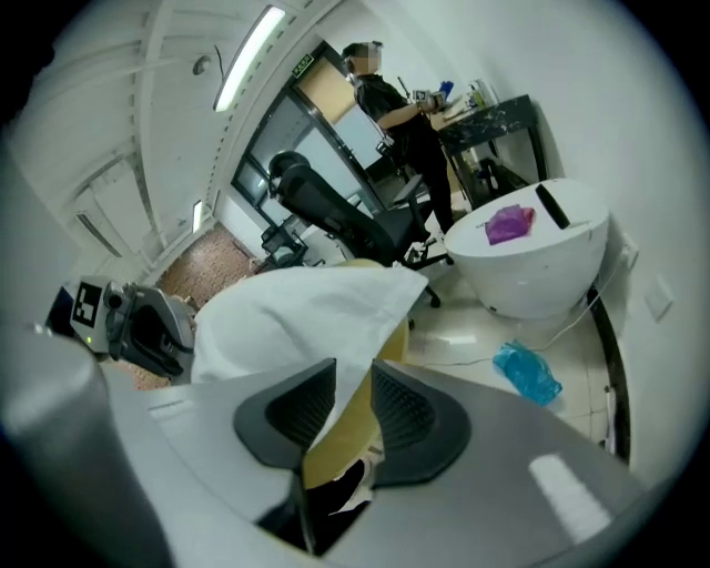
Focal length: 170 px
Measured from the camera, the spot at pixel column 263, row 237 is 2.62 meters away.
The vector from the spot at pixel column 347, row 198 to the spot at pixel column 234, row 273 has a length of 3.68 meters.
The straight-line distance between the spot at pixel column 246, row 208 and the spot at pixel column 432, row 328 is 4.45 meters.
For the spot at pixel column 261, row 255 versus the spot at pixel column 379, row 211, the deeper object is the spot at pixel column 261, row 255.
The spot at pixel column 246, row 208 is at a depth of 3.45 meters.
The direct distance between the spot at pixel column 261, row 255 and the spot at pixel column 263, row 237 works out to 2.14 meters.
